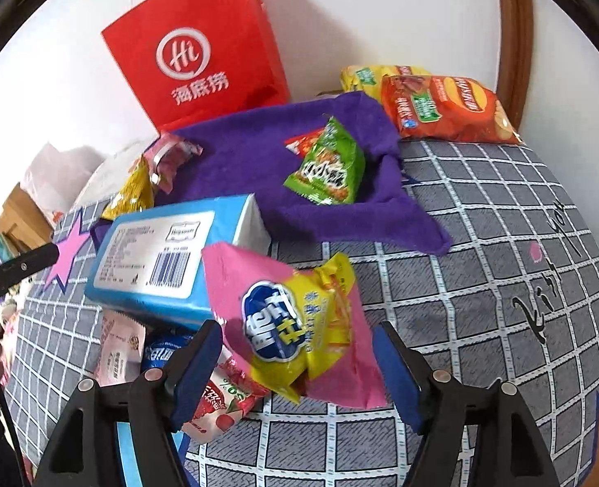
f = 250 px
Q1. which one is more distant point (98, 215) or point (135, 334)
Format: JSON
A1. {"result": "point (98, 215)"}

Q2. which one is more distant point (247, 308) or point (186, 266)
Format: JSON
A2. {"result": "point (186, 266)"}

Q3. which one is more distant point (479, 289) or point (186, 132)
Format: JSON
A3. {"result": "point (186, 132)"}

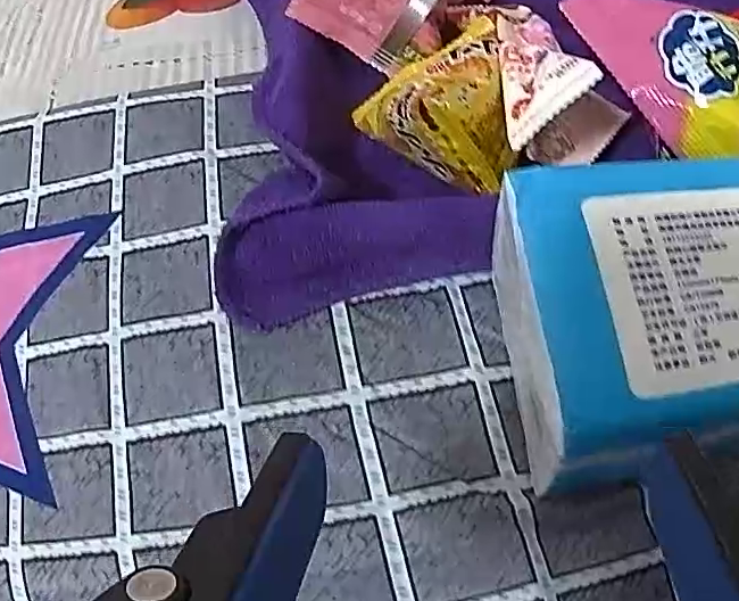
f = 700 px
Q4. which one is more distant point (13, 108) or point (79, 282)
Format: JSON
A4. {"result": "point (13, 108)"}

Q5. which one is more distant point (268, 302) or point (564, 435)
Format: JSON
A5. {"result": "point (268, 302)"}

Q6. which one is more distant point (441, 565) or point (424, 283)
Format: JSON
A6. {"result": "point (424, 283)"}

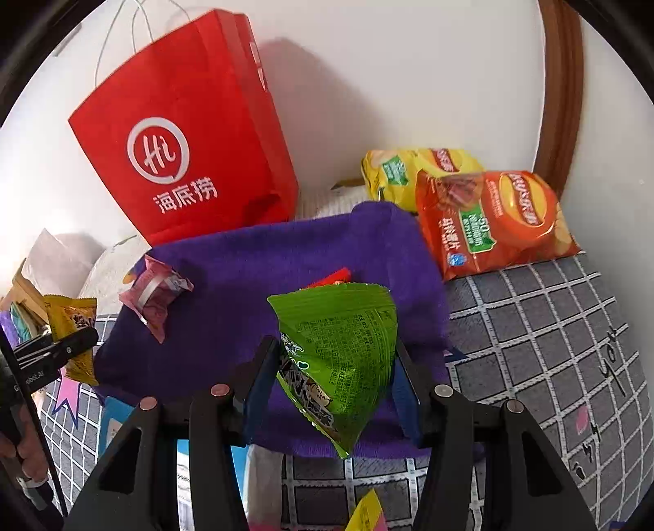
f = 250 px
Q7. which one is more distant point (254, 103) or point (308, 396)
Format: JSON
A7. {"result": "point (254, 103)"}

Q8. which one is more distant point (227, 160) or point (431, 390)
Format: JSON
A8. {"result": "point (227, 160)"}

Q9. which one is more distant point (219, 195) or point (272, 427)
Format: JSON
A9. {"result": "point (219, 195)"}

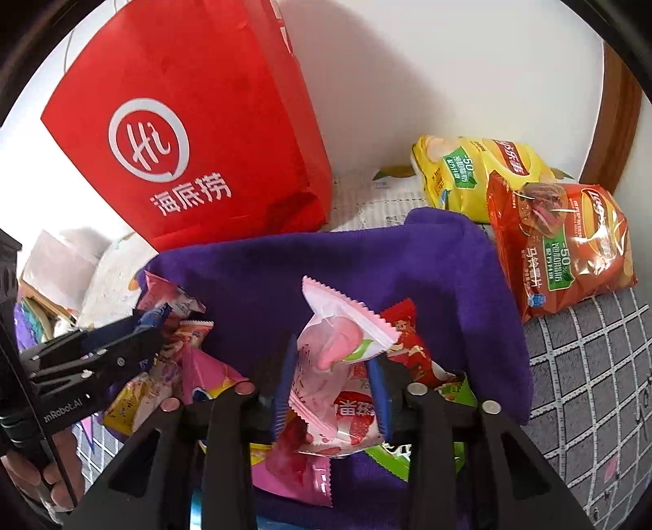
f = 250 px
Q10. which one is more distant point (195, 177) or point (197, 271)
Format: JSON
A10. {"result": "point (197, 271)"}

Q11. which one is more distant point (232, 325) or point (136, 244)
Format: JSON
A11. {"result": "point (136, 244)"}

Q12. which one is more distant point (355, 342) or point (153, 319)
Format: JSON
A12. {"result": "point (153, 319)"}

